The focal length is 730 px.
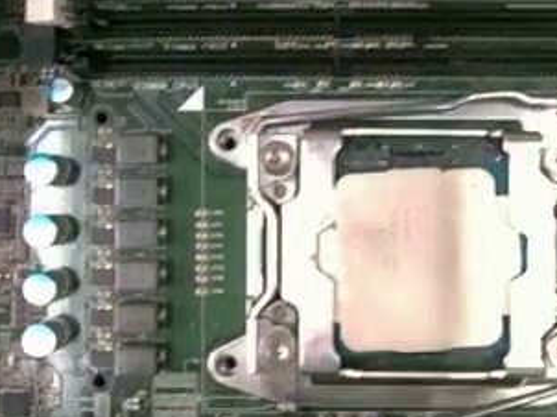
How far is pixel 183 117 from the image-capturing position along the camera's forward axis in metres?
0.19

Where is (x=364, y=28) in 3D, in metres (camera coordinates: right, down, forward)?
(0.022, -0.045, 0.183)

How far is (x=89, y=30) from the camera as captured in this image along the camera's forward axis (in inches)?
7.07

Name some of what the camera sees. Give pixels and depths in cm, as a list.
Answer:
- metal-framed socket (270, 268): 17.9 cm
- cpu (425, 255): 17.5 cm

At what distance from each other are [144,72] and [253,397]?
0.09m

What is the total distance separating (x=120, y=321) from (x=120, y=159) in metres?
0.04

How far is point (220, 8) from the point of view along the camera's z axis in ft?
0.60

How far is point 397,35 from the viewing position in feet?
0.60

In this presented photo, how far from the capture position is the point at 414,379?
0.18m

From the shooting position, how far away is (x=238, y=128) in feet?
0.61

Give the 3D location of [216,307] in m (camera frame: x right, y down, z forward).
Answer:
(-0.015, 0.025, 0.186)

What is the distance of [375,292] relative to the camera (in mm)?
176

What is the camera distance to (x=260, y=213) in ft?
0.59

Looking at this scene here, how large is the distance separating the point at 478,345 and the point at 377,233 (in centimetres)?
3.7

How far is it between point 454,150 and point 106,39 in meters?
0.09
